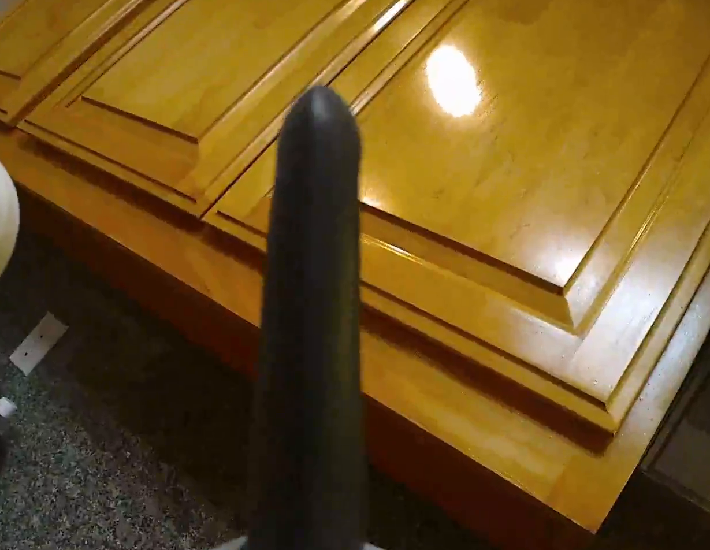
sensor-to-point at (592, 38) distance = 0.58 m
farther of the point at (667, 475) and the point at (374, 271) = The point at (667, 475)
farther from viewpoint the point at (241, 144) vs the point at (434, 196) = The point at (241, 144)
